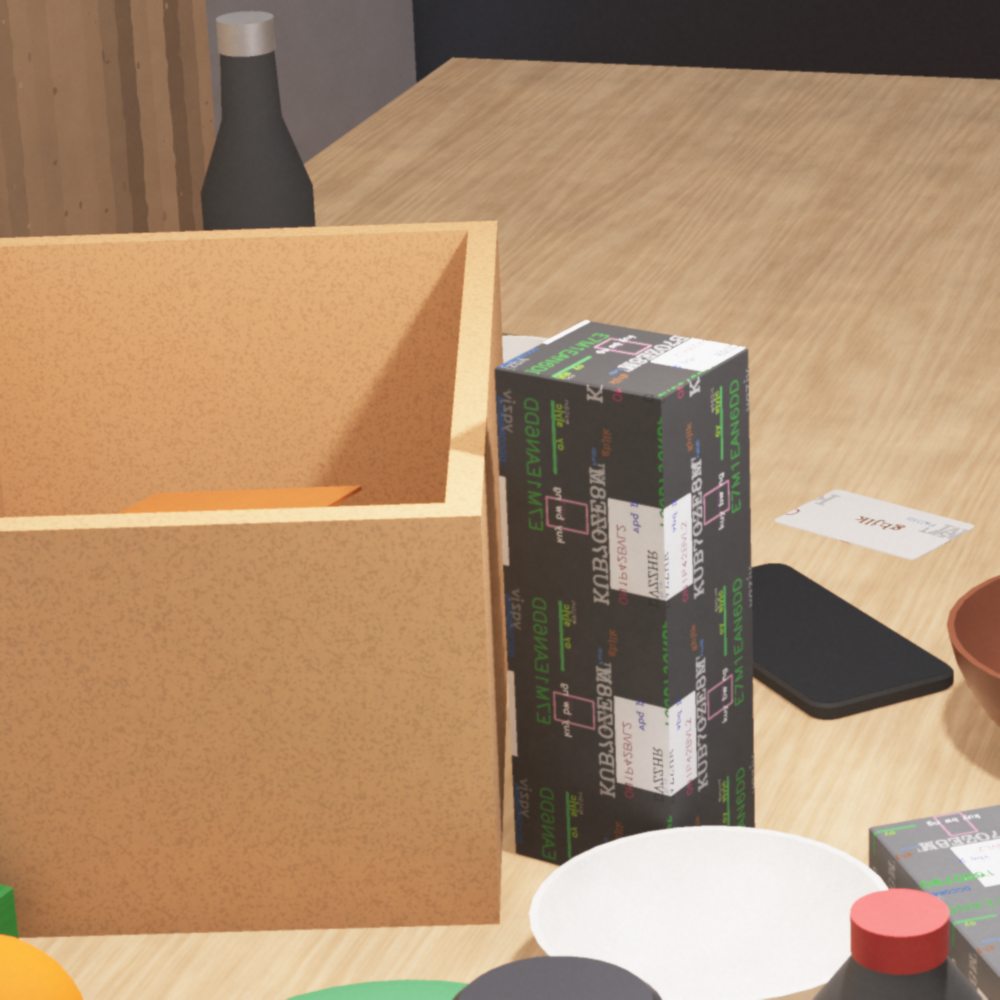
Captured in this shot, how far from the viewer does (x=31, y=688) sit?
1229 mm

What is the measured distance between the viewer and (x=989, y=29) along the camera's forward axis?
157.86 inches

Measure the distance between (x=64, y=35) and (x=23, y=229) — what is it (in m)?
0.153

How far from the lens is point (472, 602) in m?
1.214

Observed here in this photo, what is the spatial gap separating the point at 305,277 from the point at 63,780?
0.382 metres

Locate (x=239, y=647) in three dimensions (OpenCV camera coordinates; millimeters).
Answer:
(-97, 55, 1222)

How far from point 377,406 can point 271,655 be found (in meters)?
0.369

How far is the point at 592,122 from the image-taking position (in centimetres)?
237.7

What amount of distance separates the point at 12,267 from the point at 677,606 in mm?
459

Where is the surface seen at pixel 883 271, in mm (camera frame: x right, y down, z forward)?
(237, -141, 2016)

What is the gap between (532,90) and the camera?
2472 mm

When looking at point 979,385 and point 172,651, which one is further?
point 979,385

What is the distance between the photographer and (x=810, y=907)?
123.9cm

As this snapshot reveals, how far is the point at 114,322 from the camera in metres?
1.562

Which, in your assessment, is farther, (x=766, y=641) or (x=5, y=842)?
(x=766, y=641)

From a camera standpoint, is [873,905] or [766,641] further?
[766,641]

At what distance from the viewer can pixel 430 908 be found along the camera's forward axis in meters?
1.261
